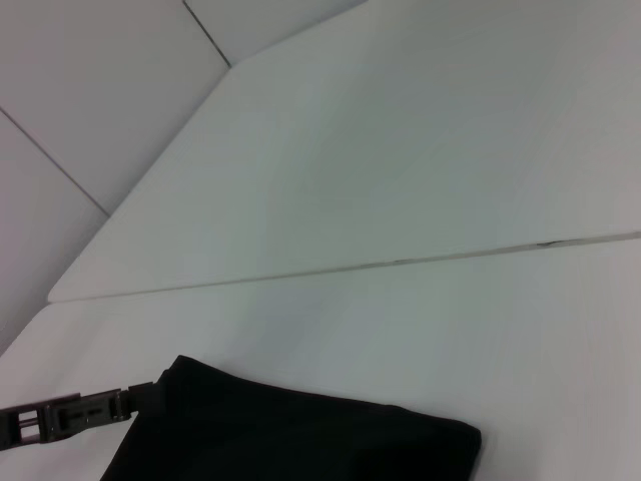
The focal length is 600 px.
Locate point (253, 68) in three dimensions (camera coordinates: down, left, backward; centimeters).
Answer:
(-30.1, 12.6, -105.9)

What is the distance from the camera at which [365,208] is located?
1.765 feet

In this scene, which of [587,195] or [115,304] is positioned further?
[115,304]

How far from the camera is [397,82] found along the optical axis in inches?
27.29

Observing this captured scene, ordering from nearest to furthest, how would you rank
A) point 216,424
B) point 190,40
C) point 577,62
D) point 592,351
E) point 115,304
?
point 592,351, point 216,424, point 577,62, point 115,304, point 190,40

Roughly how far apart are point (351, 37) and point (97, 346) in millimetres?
550

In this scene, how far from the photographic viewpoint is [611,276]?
343 millimetres

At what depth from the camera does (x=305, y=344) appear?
44.9 cm

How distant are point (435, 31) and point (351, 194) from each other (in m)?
0.29

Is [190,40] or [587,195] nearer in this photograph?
[587,195]

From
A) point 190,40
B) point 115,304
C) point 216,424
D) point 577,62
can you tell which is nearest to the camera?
point 216,424

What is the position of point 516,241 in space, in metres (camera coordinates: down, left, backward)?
(-0.001, -0.126, -0.404)

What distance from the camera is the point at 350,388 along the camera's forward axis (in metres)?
0.39

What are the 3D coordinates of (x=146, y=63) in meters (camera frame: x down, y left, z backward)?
(-0.297, 0.299, -1.018)

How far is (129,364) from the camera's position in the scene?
0.57m

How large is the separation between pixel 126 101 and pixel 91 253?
10.80 inches

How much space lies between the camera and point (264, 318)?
19.85 inches

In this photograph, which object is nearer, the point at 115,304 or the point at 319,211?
the point at 319,211

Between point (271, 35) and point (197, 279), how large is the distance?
0.59m

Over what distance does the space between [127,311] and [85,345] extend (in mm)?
58

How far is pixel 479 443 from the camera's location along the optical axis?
12.36 inches

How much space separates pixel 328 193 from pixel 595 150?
9.91 inches

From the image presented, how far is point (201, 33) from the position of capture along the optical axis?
1.10 m
